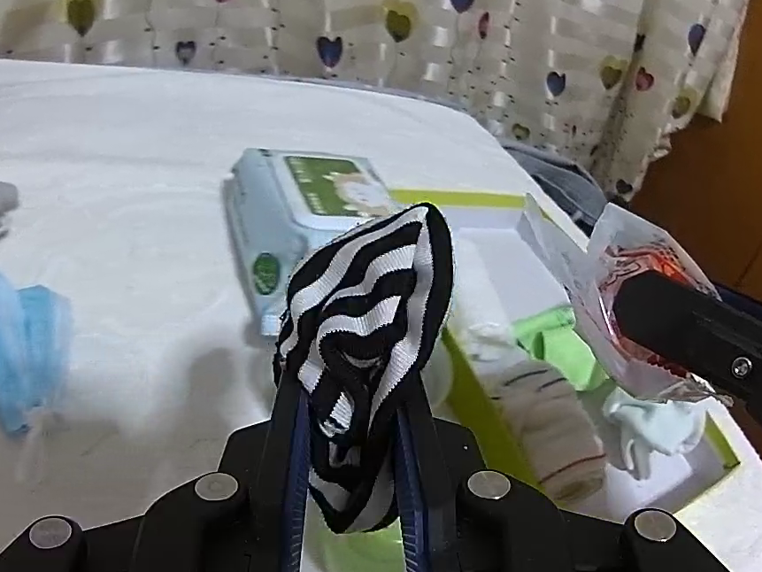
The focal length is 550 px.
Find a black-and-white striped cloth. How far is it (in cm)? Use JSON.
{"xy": [369, 302], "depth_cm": 11.1}
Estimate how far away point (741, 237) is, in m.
0.87
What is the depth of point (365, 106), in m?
0.60
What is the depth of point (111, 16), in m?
0.62
